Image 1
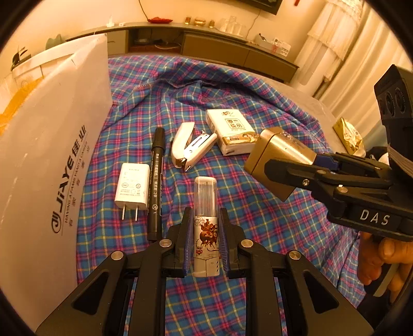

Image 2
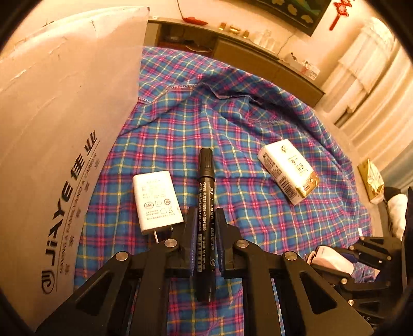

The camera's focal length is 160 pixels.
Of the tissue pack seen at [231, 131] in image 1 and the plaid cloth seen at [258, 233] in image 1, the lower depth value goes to the plaid cloth.
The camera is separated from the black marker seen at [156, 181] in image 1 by 153 millimeters.
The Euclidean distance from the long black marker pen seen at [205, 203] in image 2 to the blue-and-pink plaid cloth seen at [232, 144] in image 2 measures 87 millimeters.
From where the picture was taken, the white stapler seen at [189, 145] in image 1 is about 177 millimeters away.
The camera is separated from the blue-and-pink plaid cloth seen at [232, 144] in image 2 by 180 millimeters.
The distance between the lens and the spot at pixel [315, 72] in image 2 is 1170 millimeters.
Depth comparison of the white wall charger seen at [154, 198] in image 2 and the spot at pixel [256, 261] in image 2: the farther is the white wall charger seen at [154, 198] in image 2.
